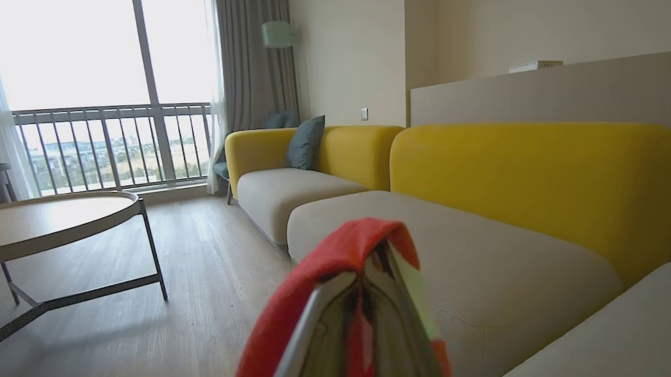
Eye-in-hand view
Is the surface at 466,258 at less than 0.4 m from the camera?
no

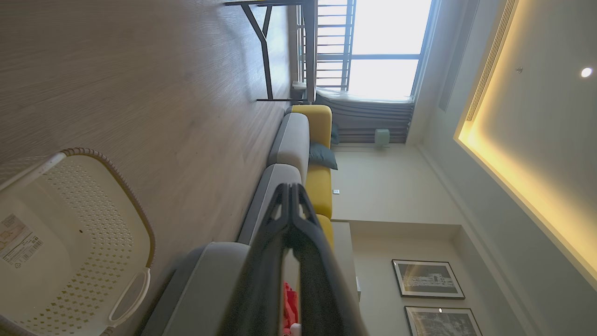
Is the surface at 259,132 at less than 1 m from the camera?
no

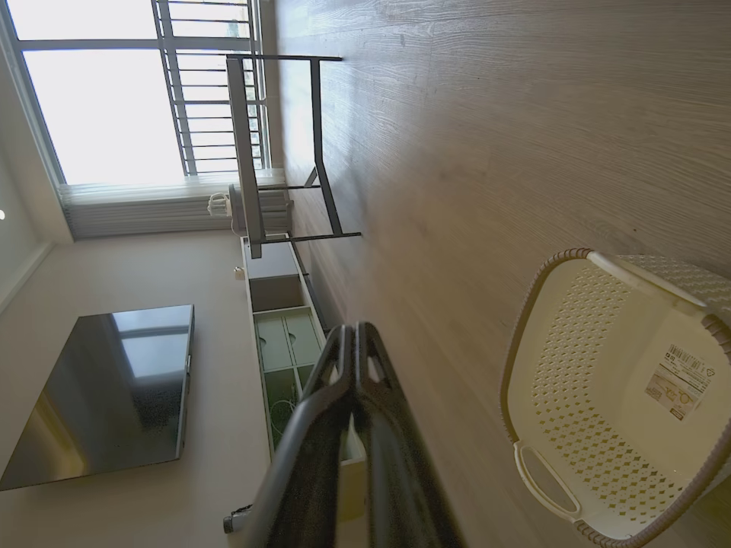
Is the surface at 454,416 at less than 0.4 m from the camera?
no

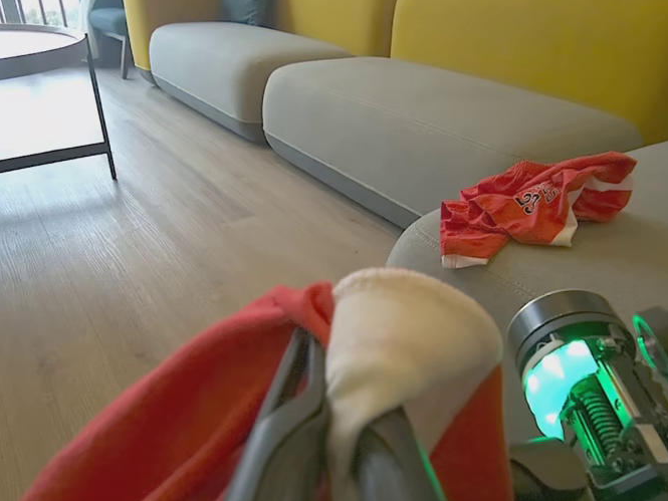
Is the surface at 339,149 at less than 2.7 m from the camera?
yes

